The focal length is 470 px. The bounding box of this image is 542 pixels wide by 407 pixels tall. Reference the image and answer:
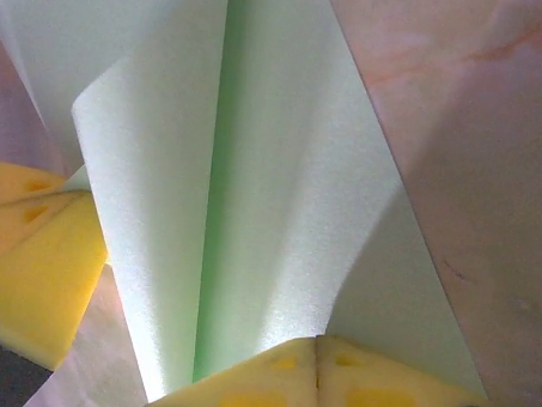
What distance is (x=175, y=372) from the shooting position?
132 millimetres

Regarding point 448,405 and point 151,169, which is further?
point 151,169

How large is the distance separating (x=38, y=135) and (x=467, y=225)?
0.126 m

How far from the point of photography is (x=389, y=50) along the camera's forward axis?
61 mm

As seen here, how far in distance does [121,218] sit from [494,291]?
3.28 inches

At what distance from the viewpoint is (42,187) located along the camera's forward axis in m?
0.122

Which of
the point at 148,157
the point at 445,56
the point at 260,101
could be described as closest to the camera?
the point at 445,56

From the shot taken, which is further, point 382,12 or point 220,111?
point 220,111

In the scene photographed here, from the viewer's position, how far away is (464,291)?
0.223ft

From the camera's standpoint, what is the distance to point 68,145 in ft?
0.432

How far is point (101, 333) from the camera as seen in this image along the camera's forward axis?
171 millimetres

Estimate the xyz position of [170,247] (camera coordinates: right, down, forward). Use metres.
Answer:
(-0.023, 0.010, 0.111)

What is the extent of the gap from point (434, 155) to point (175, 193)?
6.0cm

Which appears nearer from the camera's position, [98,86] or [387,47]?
[387,47]

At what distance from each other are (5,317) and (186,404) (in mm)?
54

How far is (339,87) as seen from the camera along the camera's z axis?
68 mm

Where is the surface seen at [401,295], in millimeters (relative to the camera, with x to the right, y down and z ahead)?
(22, 15, 76)

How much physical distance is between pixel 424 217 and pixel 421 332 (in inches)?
0.84

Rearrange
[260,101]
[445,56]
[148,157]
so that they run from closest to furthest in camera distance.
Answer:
[445,56]
[260,101]
[148,157]

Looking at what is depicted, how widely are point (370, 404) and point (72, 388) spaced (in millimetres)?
191

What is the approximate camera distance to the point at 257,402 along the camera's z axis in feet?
0.242

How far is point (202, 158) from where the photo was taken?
9.6cm

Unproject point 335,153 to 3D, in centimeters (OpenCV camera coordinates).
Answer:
(1.0, -0.8, 7.4)
